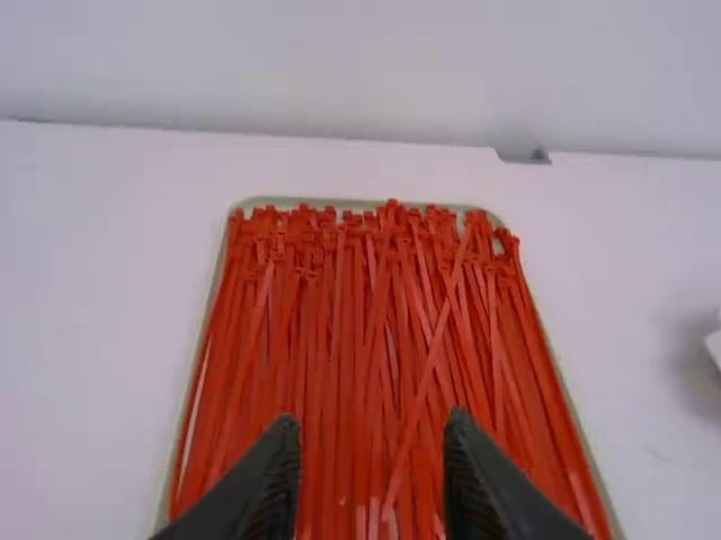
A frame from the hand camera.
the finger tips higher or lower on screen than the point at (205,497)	higher
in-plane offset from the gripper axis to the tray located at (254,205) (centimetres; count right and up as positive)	[-11.0, -5.2]
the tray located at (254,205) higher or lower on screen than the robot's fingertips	higher
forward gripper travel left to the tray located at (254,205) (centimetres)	33.3
